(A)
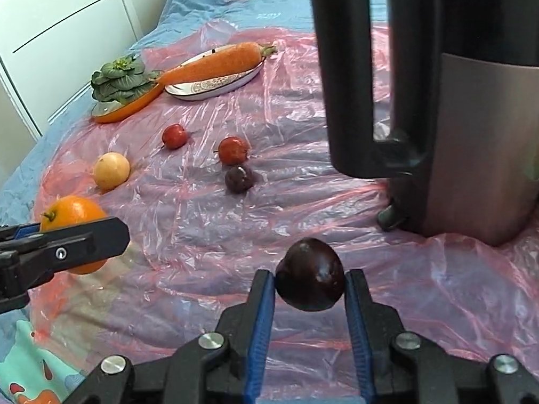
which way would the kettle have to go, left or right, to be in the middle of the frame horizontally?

left

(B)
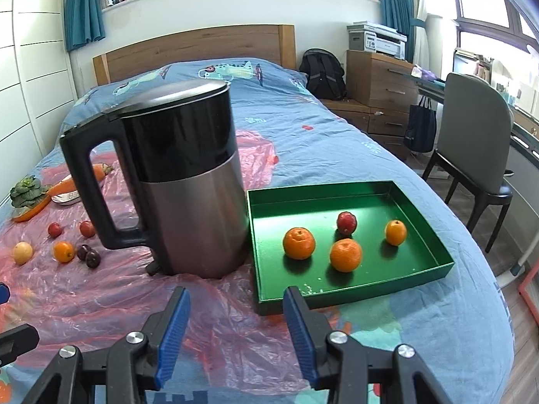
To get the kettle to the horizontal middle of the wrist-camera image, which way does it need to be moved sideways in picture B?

right

